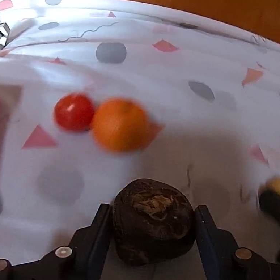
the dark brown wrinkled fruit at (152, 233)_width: 0.04 m
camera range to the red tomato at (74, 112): 0.15 m
